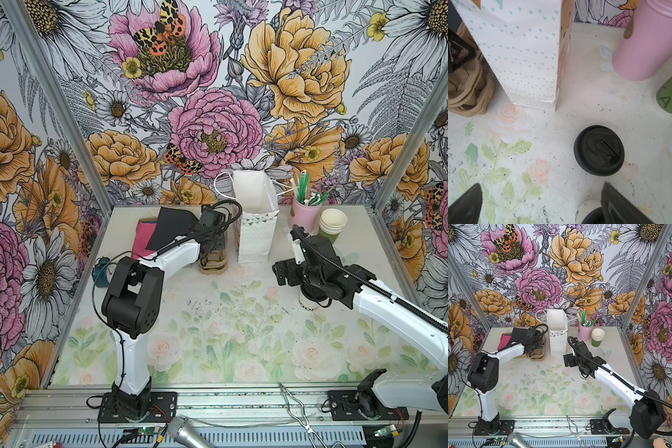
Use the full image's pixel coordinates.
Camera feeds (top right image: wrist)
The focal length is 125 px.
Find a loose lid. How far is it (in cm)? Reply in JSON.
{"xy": [599, 150], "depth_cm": 22.9}
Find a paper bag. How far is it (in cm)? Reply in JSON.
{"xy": [520, 54], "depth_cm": 16.5}
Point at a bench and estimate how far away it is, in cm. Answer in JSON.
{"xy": [579, 108], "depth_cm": 30.0}
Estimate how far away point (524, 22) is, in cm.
12.6
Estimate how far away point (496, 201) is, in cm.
25.4
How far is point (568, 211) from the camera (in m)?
0.23
